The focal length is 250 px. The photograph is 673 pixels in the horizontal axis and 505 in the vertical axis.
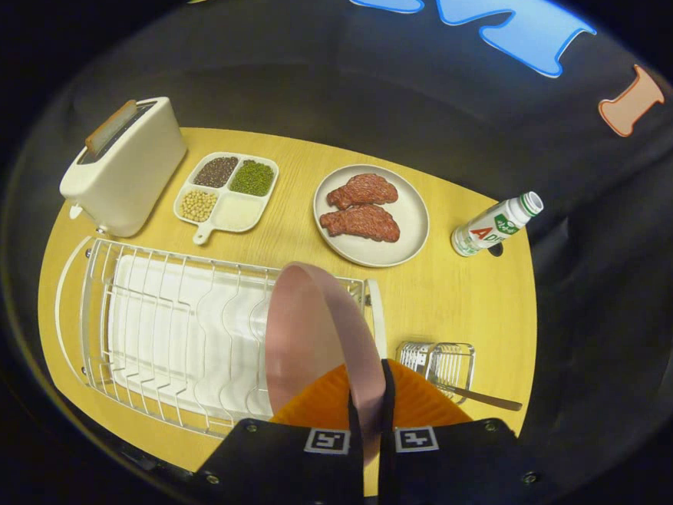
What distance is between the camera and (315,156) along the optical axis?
0.466 m

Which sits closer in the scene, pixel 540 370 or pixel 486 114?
pixel 486 114

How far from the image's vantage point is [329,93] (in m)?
0.362

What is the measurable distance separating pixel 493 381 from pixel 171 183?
2.387ft

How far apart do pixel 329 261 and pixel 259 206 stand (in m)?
0.150

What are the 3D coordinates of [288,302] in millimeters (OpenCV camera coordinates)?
(-45, 52, 228)

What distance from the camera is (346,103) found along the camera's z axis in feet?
1.249

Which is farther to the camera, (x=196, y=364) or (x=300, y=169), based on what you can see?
(x=300, y=169)

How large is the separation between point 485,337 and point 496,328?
0.130ft

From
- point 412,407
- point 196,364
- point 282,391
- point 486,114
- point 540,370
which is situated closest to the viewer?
point 412,407

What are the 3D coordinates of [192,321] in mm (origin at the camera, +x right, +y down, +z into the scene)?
(-201, 104, 293)

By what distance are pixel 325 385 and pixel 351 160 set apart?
0.477 meters

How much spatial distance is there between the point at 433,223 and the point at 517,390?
0.441 meters

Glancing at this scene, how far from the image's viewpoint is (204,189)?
373 mm

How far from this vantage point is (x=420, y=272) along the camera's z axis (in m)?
0.410

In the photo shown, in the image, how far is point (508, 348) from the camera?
37.4 centimetres

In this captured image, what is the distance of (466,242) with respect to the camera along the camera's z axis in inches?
16.02

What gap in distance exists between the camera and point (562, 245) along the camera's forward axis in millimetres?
591

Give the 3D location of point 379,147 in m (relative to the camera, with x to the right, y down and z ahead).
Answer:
(0.082, -0.252, 0.477)

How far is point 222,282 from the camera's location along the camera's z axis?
324 millimetres

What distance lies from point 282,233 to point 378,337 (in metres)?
0.237

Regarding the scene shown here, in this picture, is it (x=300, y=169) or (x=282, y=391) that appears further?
(x=300, y=169)

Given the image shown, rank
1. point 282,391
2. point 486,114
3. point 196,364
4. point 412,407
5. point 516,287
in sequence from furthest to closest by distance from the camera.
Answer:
point 516,287, point 486,114, point 196,364, point 282,391, point 412,407
